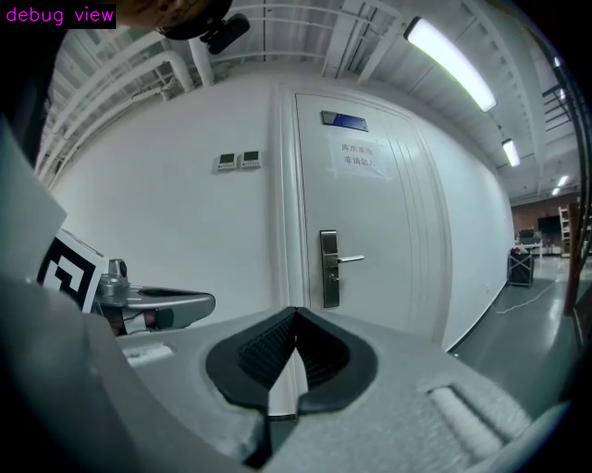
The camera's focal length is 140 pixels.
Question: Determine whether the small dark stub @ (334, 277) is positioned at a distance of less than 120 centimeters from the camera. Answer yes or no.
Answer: yes

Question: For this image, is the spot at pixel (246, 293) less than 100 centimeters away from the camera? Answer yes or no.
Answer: yes

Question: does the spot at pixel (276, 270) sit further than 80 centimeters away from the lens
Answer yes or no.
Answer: no

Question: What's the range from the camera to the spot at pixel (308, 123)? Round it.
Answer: about 60 centimeters

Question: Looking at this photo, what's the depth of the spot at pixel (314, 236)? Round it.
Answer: about 56 centimeters

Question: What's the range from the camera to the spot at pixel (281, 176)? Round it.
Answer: about 55 centimeters

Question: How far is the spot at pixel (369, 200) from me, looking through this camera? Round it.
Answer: about 61 centimeters

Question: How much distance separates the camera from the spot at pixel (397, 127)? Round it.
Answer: about 68 centimeters

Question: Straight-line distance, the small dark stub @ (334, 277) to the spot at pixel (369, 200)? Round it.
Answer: about 39 centimeters

